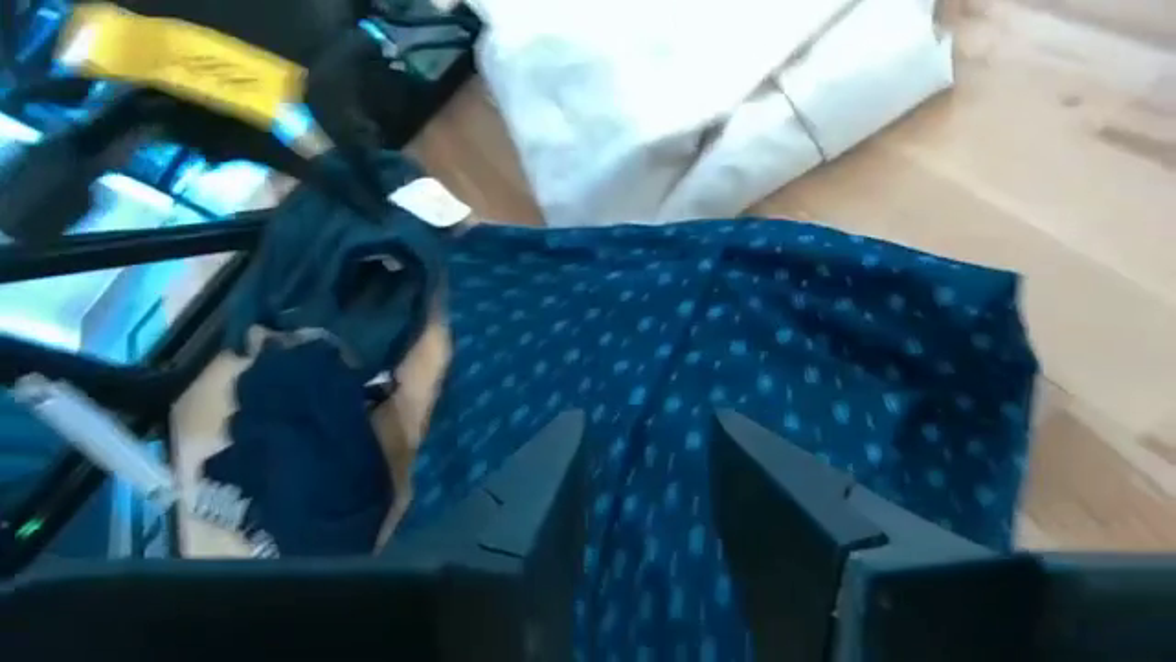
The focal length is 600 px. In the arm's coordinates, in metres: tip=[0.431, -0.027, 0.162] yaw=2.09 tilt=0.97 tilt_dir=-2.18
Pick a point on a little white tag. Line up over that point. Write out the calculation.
Little white tag: pixel (423, 195)
Where the gripper would land: (843, 546)
Offset right in the picture ≈ -0.243 m
Offset up in the picture ≈ 0.258 m
Picture right, in the arm's axes = (cos(yaw), sin(yaw)) = (cos(2.09), sin(2.09)) = (-0.496, 0.868)
Picture up, in the arm's axes = (-sin(yaw), cos(yaw)) = (-0.868, -0.496)
Move = offset right × picture right + offset up × picture up = -0.243 × (-0.496, 0.868) + 0.258 × (-0.868, -0.496) = (-0.103, -0.339) m
New position = tip + move = (0.431, -0.027) + (-0.103, -0.339) = (0.328, -0.366) m
Distance to move = √((-0.103)² + (-0.339)²) = 0.354 m
Lined up before moving (within 0.02 m)? 0.354 ≥ 0.02, so no
